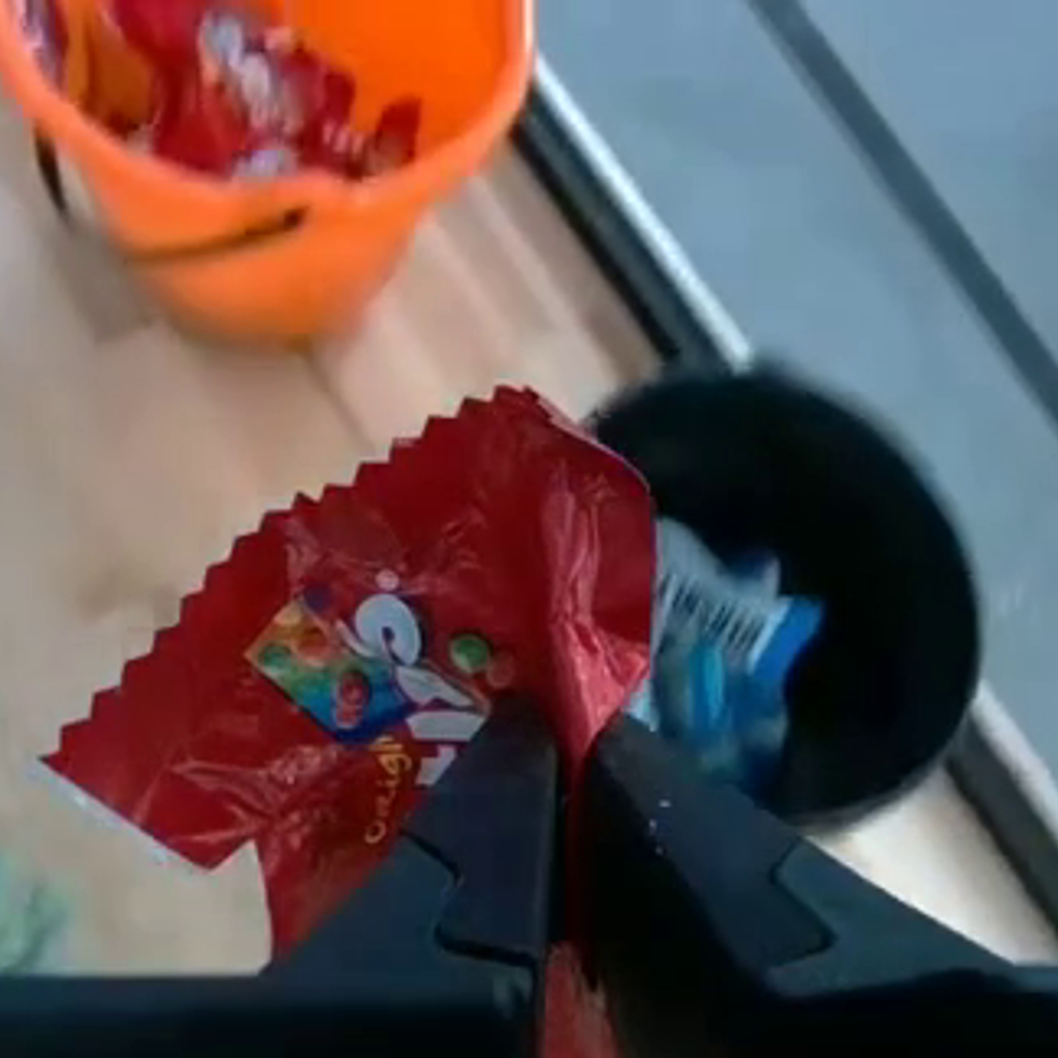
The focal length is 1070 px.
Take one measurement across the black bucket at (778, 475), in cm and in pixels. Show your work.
True span ≈ 13.9 cm
Edges: (726, 372), (912, 783)
Apparent span = √((912 − 726)² + (783 − 372)²) = 451 px
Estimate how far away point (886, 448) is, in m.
0.346
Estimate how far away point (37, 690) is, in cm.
37.4
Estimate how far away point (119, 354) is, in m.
0.416
